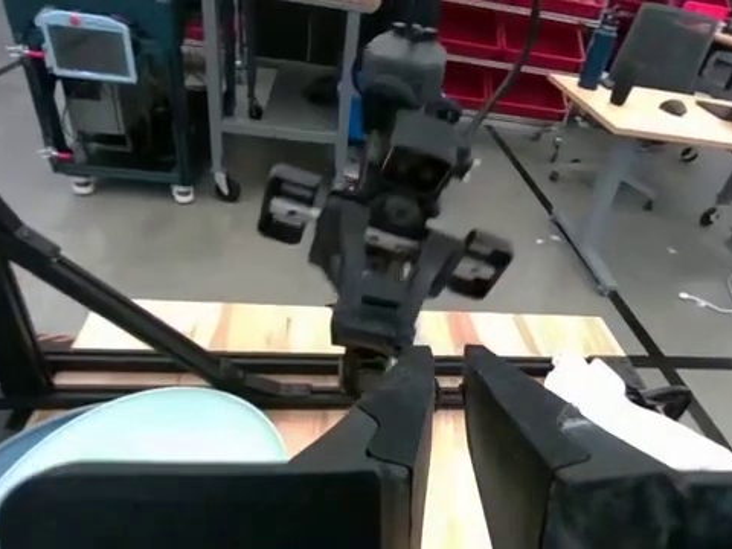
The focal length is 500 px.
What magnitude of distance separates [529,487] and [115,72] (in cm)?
251.0

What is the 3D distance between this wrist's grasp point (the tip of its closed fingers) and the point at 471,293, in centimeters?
29.0

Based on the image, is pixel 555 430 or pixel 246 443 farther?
pixel 246 443

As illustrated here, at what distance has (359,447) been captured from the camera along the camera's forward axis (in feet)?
0.203

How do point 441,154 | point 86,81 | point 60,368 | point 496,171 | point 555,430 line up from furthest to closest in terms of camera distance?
point 496,171, point 86,81, point 60,368, point 441,154, point 555,430

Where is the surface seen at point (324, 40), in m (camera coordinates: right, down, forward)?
(-0.251, -1.434, 3.040)

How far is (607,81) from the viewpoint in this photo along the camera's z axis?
7.319 ft

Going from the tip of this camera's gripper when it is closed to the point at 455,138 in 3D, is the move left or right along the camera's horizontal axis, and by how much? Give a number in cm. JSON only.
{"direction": "right", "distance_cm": 4.1}

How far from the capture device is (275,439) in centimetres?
49.7

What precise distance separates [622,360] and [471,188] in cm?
237.6

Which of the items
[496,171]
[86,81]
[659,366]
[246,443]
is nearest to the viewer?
[246,443]

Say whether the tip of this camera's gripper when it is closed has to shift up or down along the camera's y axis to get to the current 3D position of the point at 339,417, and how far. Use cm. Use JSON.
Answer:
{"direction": "down", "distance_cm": 15.0}

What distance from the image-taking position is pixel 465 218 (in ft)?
8.691

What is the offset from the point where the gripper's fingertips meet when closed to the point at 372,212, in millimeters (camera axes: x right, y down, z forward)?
(-13, -63, 243)

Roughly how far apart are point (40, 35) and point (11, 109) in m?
1.290

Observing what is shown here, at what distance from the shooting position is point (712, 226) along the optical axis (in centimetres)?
291.3

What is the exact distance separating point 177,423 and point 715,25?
355.1 cm

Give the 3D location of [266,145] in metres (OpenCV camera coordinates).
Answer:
(-0.606, -0.790, 3.076)

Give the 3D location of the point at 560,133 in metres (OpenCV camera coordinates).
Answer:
(1.381, -1.000, 3.397)

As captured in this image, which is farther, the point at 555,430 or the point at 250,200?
the point at 250,200

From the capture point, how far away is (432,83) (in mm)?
354

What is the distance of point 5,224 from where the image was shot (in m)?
0.444

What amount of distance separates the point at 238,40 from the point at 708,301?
2690 millimetres

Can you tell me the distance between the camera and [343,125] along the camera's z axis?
98.03 inches

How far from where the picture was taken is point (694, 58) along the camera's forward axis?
8.985ft

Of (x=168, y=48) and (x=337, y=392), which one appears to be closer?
(x=337, y=392)

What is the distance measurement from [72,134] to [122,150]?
0.215m
